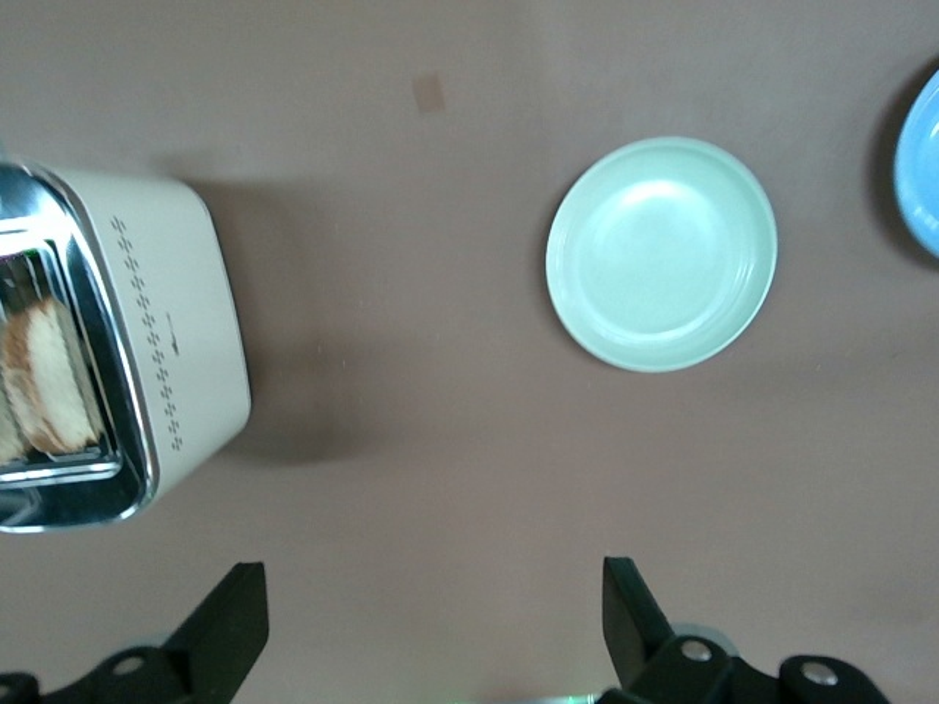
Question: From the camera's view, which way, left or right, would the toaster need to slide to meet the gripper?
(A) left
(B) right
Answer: (B)

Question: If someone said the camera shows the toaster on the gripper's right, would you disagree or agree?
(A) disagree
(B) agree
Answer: (A)

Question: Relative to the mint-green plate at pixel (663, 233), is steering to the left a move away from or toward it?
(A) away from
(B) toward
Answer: (A)

